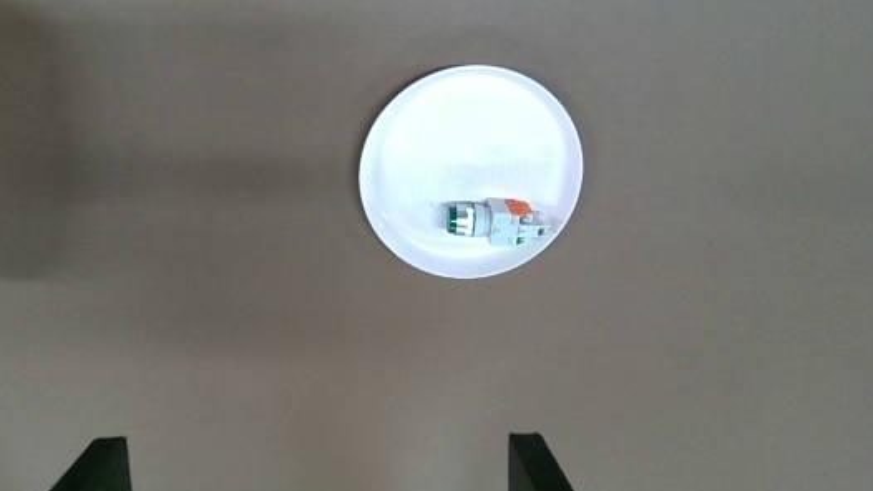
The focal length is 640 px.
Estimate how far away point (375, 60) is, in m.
0.519
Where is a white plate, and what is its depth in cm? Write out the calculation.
Pixel: (475, 131)
Opposite edges: (360, 171), (581, 171)
Apparent size = 581 - 360 = 221 px
Real size: about 18.5 cm
Depth = focal length * real size / apparent size = 640 * 18.5 / 221 = 53.6 cm
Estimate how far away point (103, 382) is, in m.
0.628
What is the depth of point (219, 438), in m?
0.650
